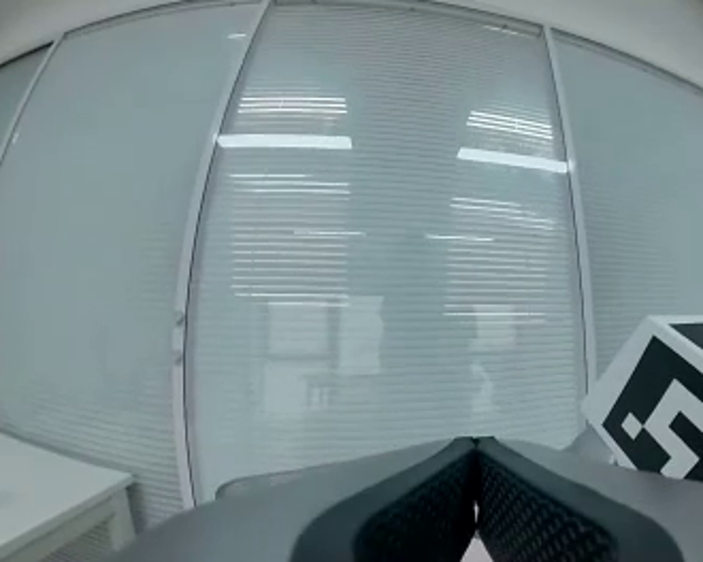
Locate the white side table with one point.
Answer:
(3, 501)

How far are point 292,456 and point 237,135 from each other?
89.5 centimetres

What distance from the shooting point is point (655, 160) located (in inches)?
31.35

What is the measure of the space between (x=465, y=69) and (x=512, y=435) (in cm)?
117.5

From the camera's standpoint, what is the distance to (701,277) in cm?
69.9

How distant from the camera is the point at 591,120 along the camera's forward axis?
2.793 ft

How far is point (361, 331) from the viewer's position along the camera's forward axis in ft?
2.70

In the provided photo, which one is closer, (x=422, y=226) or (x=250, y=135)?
(x=422, y=226)

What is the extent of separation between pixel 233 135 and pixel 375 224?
1.709 feet

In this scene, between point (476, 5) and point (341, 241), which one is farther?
point (476, 5)

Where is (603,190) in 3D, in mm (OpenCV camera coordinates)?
(794, -310, 800)

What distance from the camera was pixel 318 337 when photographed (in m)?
0.83

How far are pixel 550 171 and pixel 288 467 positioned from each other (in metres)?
1.13

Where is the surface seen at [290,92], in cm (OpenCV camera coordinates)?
(-21.9, -57.9, 97.2)

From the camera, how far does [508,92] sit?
2.965 feet

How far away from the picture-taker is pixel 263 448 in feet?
2.63

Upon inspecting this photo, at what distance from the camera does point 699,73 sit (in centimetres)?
84.5
